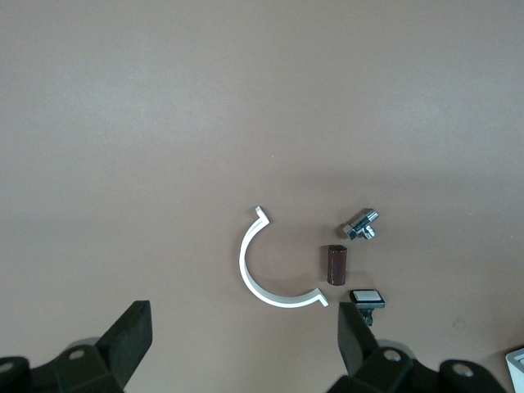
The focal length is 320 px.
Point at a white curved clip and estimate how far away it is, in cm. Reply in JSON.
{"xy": [260, 292], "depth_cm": 52.6}
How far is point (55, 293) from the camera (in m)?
0.531
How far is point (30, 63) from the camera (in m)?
0.460
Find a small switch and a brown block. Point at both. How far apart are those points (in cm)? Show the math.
Small switch: pixel (366, 298), depth: about 52.5 cm
Brown block: pixel (337, 266), depth: about 51.1 cm
Offset across the image: about 7.6 cm
Depth offset = 52.5 - 51.1 = 1.4 cm
Straight-line distance = sqrt(offset across the image^2 + depth offset^2) = sqrt(7.6^2 + 1.4^2) = 7.7 cm
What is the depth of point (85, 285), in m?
0.530
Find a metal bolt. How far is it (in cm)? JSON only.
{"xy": [361, 223], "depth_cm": 50.5}
